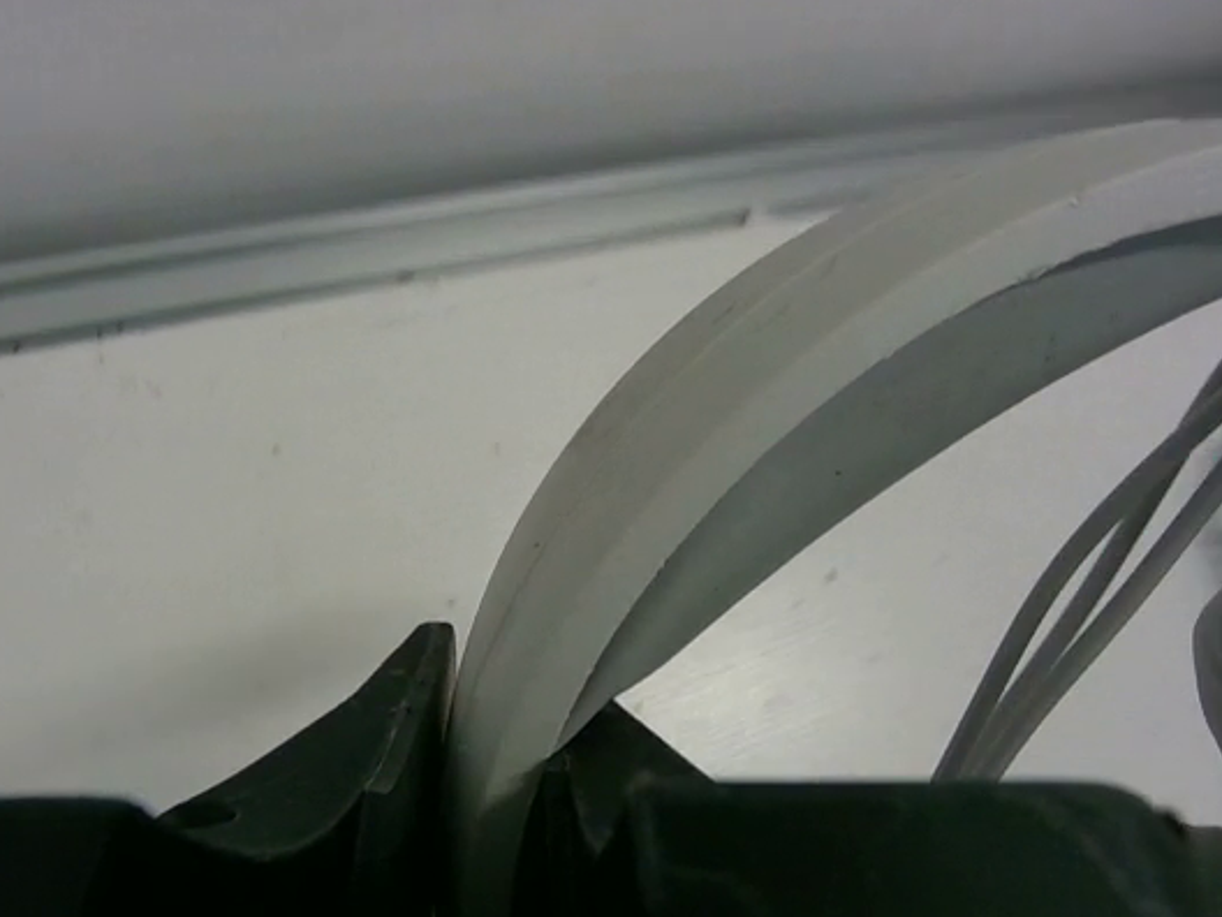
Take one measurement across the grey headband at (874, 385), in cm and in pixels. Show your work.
Actual size ≈ 9.6 cm
Edge pixels: (449, 759), (1175, 122)
Size in pixels = √((1175 − 449)² + (759 − 122)²) = 966 px
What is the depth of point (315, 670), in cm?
40.4
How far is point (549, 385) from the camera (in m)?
0.468
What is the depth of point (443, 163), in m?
0.495
